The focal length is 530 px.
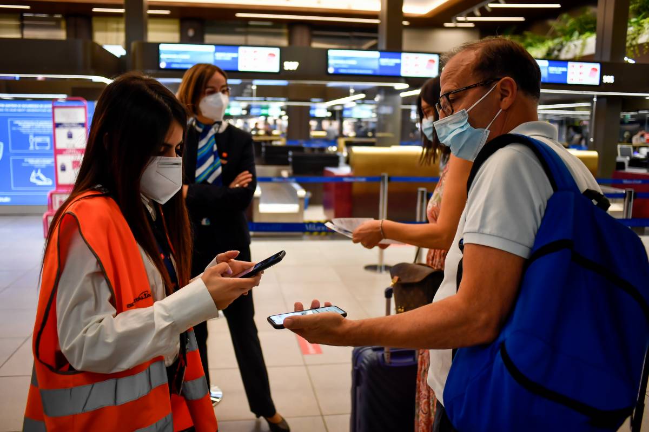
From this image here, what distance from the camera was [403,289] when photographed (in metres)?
2.04

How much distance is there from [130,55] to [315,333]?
7.59m

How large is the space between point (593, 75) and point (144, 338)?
31.4 feet

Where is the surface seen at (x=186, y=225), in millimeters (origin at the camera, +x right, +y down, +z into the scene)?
(-429, 31, 1632)

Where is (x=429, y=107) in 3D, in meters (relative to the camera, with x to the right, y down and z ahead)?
(0.48, -0.50, 2.42)

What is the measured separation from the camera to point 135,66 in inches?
304

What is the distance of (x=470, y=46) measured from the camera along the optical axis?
4.15 ft

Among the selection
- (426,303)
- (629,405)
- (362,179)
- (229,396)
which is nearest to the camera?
(629,405)

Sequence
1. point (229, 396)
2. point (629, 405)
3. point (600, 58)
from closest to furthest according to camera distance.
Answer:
point (629, 405), point (229, 396), point (600, 58)

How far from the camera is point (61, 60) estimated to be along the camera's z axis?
696 centimetres

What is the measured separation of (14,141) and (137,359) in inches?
399

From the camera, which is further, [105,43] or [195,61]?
[105,43]

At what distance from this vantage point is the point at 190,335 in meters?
1.51

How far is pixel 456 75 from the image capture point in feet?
4.17

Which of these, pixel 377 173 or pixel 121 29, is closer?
pixel 377 173

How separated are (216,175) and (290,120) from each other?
14104 mm

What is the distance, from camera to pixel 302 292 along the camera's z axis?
17.2ft

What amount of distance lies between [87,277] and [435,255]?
1481 millimetres

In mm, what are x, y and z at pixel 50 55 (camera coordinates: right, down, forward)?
(-3616, -2124, 6941)

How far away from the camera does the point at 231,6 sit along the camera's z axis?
1446 centimetres

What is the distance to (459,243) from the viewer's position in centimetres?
124

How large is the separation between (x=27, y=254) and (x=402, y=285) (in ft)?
20.7

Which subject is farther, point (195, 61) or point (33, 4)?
point (33, 4)
